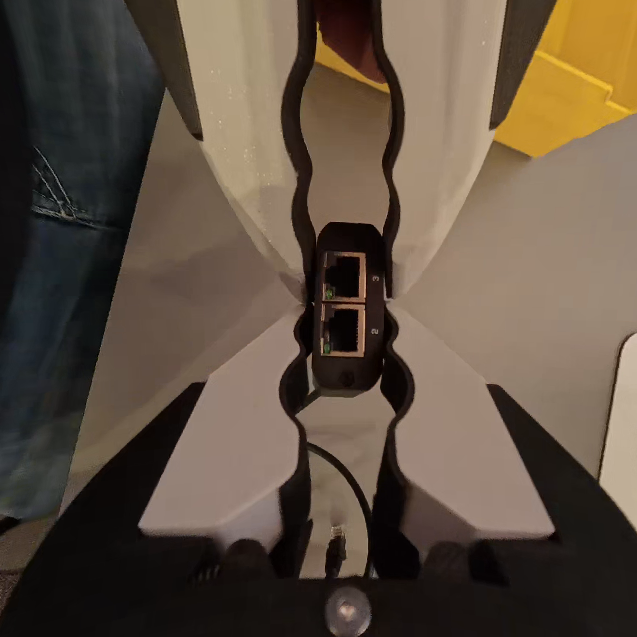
### Looking at this photo, what's the depth of point x=230, y=120, in centimetres? Just the number.
10.1

### Tell me how far into the scene the switch at x=346, y=383 sits, measured from the camera. Report lengths in centimetres. Just the number.
11.3

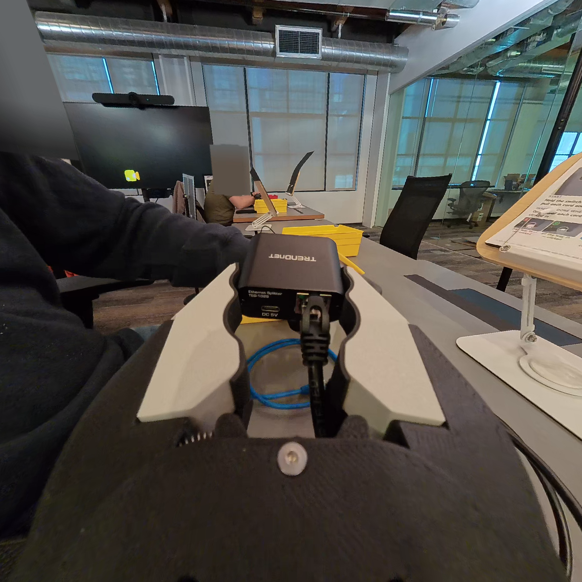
### Looking at this photo, what's the depth of point x=259, y=490, in centimetres? Just the number.
4.5

### Tell me how far into the scene the small black switch at x=291, y=271 sits, measured from the camera. Report lengths in centimetres. Just the number.
12.2

